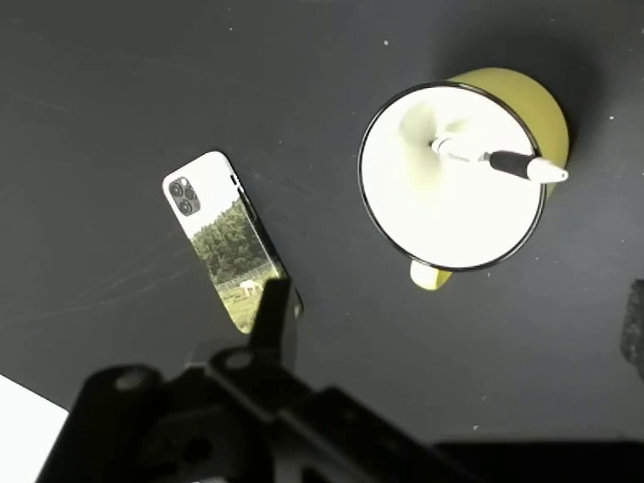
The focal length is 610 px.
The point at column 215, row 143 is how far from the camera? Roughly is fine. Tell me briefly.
About 49 cm from the camera.
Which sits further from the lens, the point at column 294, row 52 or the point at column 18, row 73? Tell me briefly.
I'd go with the point at column 18, row 73.
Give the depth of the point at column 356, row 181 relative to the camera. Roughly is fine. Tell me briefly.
Maybe 43 cm.
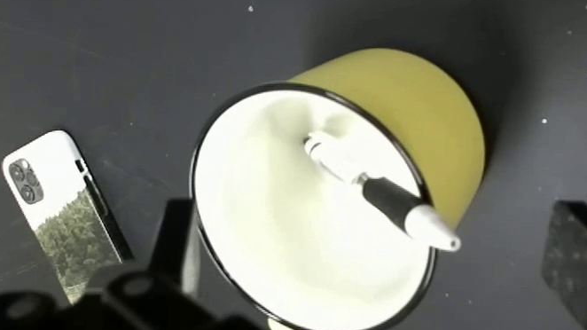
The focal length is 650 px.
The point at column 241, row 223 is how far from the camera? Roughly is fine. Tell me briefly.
About 25 cm from the camera.
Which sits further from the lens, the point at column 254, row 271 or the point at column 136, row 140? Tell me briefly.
I'd go with the point at column 136, row 140.
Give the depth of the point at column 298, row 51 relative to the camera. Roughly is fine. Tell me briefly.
Maybe 31 cm.
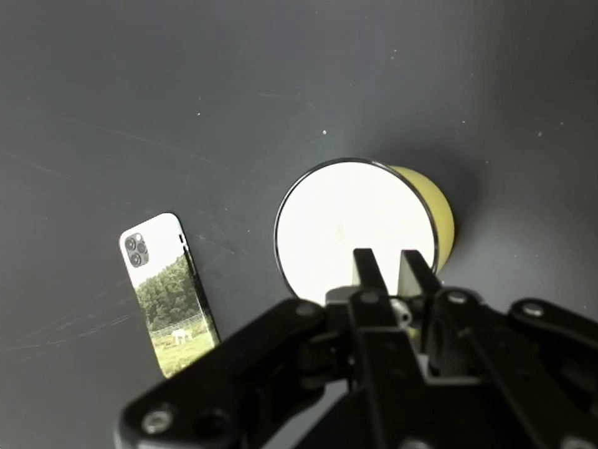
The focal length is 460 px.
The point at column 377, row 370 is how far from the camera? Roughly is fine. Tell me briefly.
About 9 cm from the camera.
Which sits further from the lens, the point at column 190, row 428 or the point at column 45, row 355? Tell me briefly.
I'd go with the point at column 45, row 355.
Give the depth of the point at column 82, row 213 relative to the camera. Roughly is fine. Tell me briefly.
Maybe 49 cm.
